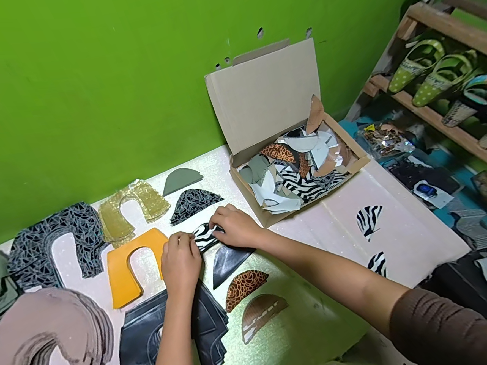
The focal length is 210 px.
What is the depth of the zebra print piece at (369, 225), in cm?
57.4
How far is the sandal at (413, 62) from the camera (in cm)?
61.5
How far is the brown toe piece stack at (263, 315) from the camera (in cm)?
46.1
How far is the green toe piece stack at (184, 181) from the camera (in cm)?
60.7
